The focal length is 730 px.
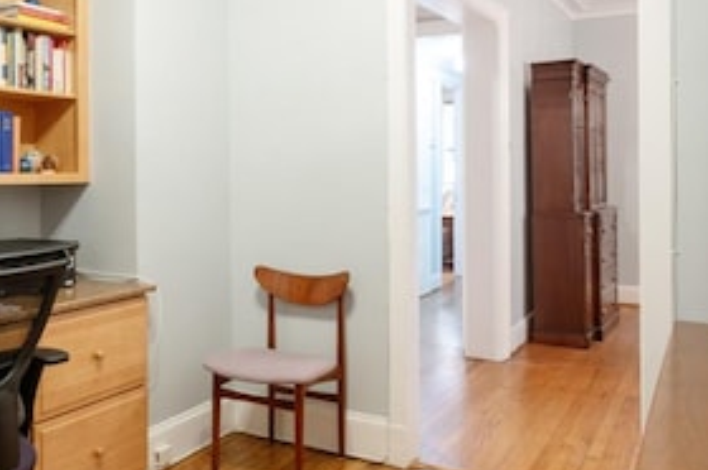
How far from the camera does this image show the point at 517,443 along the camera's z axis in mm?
3453

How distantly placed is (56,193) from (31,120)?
0.34 metres

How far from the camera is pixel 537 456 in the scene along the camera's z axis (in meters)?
3.30

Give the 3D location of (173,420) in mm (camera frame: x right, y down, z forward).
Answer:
(-780, 786, 3130)

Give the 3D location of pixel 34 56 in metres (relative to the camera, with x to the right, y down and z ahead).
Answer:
(-1.28, -0.71, 2.81)

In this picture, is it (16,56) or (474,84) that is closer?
(16,56)

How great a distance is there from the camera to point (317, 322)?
327 centimetres

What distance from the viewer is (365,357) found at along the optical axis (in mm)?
3208

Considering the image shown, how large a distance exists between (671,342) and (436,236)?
5991 mm

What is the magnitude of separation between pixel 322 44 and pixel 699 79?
1478 millimetres

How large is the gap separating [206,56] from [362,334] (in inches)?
55.8

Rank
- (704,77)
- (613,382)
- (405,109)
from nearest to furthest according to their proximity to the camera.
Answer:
(704,77)
(405,109)
(613,382)

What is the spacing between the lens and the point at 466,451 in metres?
3.36

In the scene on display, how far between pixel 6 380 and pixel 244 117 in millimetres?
1816

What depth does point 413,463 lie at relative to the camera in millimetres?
3170

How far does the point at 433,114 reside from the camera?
8038 mm

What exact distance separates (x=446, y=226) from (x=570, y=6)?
3216 millimetres

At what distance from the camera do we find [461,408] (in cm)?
396

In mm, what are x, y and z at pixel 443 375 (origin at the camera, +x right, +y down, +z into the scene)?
(527, 842, 4579)

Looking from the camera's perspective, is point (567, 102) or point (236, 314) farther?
point (567, 102)

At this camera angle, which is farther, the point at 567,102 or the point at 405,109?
the point at 567,102

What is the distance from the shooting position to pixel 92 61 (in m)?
2.98

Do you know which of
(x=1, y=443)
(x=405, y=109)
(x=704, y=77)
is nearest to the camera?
(x=1, y=443)
